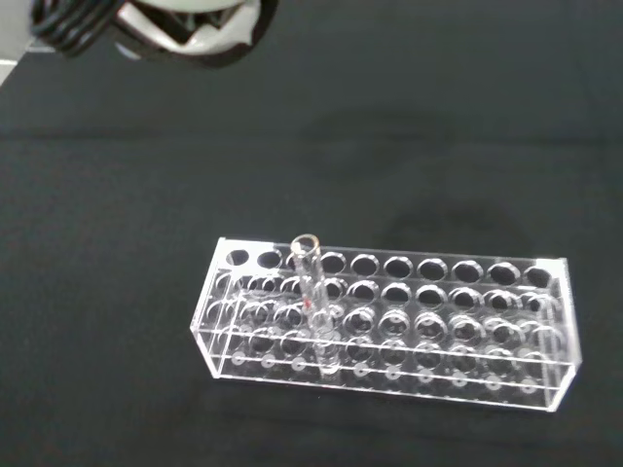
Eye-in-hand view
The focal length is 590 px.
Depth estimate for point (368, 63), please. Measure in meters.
0.705
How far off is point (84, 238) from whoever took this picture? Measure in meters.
0.563
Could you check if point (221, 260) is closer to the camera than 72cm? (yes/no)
Yes.
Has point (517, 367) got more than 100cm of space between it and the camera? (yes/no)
No.
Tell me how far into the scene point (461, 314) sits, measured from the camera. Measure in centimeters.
42.2
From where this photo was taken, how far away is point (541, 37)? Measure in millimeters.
709
